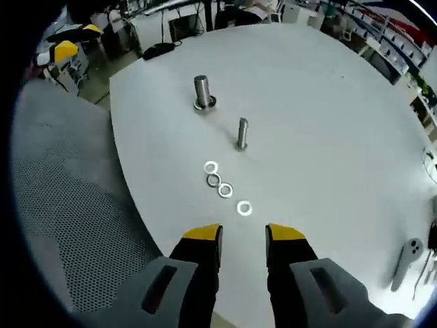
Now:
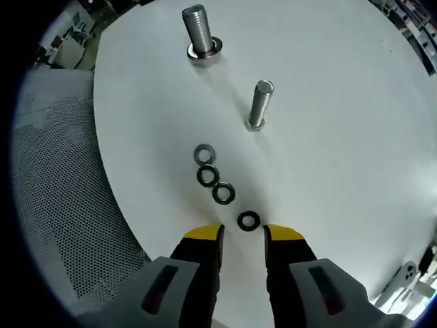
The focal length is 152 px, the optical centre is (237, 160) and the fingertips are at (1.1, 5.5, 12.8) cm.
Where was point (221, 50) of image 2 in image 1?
[215, 104]
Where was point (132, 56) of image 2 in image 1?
[149, 104]
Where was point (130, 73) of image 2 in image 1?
[149, 116]
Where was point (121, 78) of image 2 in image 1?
[141, 119]
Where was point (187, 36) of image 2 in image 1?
[194, 95]
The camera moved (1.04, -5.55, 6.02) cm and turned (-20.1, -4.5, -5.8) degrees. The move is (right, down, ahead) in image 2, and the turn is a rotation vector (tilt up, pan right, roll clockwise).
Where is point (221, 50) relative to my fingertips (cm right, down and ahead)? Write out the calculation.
Match in image 1: (215, 104)
Lens distortion: too large to triangulate
Depth by eye ≈ 13.4 cm
Right of the camera ≈ -1.8 cm
Down from the camera ≈ -12.0 cm
Offset = (right, down, depth) - fingertips = (-1.8, -12.0, 13.4) - (1.1, 5.5, 12.8) = (-2.9, -17.5, 0.6) cm
Between the fingers? no
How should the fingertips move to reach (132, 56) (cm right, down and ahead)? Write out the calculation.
Match in image 1: (149, 104)
Lens distortion: too large to triangulate
Depth by eye ≈ 13.7 cm
Right of the camera ≈ -14.9 cm
Down from the camera ≈ -14.7 cm
Offset = (right, down, depth) - fingertips = (-14.9, -14.7, 13.7) - (1.1, 5.5, 12.8) = (-16.0, -20.2, 0.9) cm
Between the fingers? no
